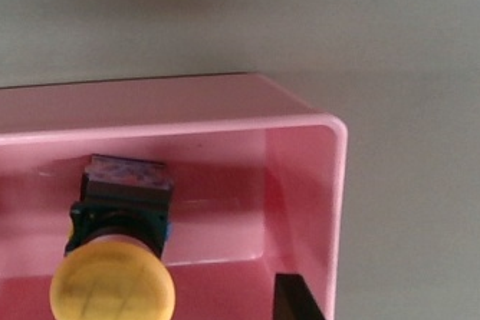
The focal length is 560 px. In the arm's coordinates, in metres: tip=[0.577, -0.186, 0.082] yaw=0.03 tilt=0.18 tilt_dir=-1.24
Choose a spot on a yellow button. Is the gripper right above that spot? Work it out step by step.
Yellow button: pixel (114, 292)
Where the gripper would land: (122, 281)
Gap right in the image ≈ -0.002 m
Gap up in the image ≈ -0.004 m
Image right, in the arm's axes = (cos(yaw), sin(yaw)) = (cos(0.03), sin(0.03)) = (1.000, 0.030)
Image up, in the arm's axes = (-sin(yaw), cos(yaw)) = (-0.030, 1.000)
Move = gap right × image right + gap up × image up = -0.002 × (1.000, 0.030) + (-0.004) × (-0.030, 1.000) = (-0.002, -0.004) m
Goal = tip + move = (0.577, -0.186) + (-0.002, -0.004) = (0.575, -0.190) m
Distance to move = √((-0.002)² + (-0.004)²) = 0.004 m
Lined up (within 0.02 m)? 0.004 < 0.02, so yes
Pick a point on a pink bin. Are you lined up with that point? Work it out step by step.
Pink bin: pixel (324, 200)
Where the gripper would land: (122, 281)
Gap right in the image ≈ 0.067 m
Gap up in the image ≈ 0.014 m
Image right, in the arm's axes = (cos(yaw), sin(yaw)) = (cos(0.03), sin(0.03)) = (1.000, 0.030)
Image up, in the arm's axes = (-sin(yaw), cos(yaw)) = (-0.030, 1.000)
Move = gap right × image right + gap up × image up = 0.067 × (1.000, 0.030) + 0.014 × (-0.030, 1.000) = (0.067, 0.016) m
Goal = tip + move = (0.577, -0.186) + (0.067, 0.016) = (0.644, -0.170) m
Distance to move = √(0.067² + 0.016²) = 0.069 m
Lined up (within 0.02 m)? 0.069 ≥ 0.02, so no
